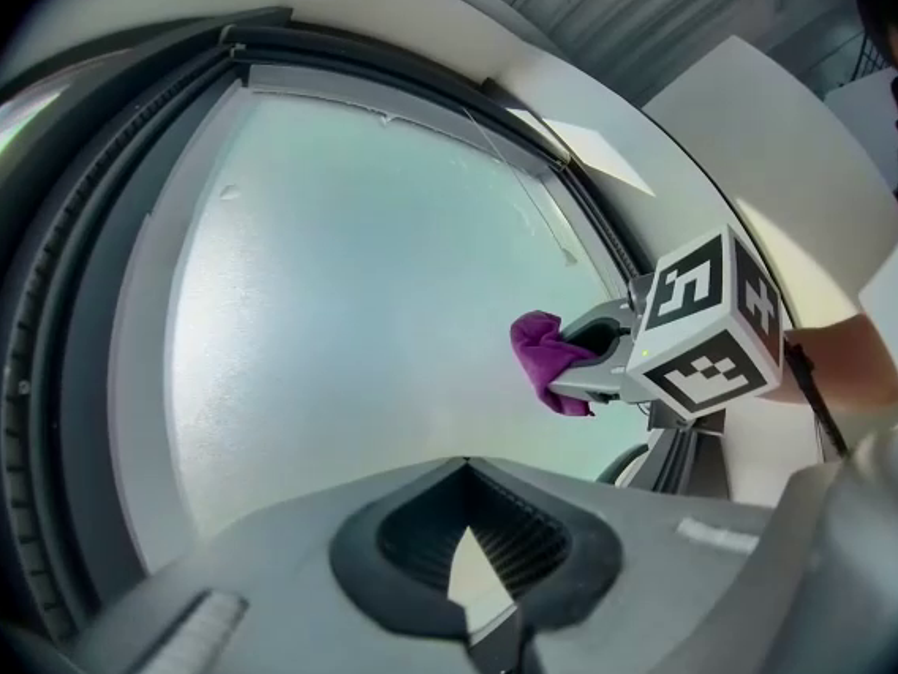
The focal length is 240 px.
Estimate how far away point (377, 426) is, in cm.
16.9
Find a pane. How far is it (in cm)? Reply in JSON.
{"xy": [361, 268], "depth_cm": 21.2}
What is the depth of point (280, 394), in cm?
13.9
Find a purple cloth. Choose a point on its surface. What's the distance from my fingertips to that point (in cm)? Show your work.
Where the fingertips would meet: at (484, 451), depth: about 11.0 cm
Purple cloth: at (544, 355), depth: about 21.7 cm
Ahead = object depth - fingertip depth = 21.7 - 11.0 = 10.7 cm
Right of the fingertips: about 6.4 cm
Down from the fingertips: about -4.1 cm
Total distance = sqrt(ahead^2 + right^2 + down^2) = sqrt(10.7^2 + 6.4^2 + (-4.1)^2) = 13.1 cm
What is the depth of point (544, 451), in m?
0.251
